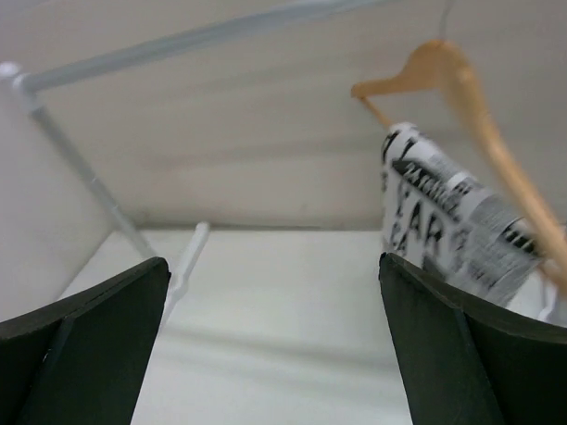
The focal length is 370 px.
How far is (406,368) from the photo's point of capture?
0.12 metres

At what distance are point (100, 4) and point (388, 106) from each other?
481 mm

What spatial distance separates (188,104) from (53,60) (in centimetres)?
26.2

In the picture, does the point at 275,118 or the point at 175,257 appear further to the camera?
the point at 175,257

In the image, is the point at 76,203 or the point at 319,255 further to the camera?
the point at 76,203

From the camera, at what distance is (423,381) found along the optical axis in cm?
10.3

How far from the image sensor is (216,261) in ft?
2.76

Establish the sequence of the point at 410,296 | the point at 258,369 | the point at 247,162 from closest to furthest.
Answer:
the point at 410,296 < the point at 258,369 < the point at 247,162

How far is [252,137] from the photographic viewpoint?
2.290 feet

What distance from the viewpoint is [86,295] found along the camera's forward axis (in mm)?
100

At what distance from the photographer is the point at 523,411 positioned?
0.06m

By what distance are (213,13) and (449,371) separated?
0.57 metres

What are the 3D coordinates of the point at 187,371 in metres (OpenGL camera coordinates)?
(-0.171, -0.284, -0.649)

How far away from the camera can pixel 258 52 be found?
22.38 inches

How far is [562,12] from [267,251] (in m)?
0.62

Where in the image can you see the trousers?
[447,221]

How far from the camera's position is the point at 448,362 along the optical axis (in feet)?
0.28

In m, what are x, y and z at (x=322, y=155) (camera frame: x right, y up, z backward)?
(0.073, 0.107, -0.683)
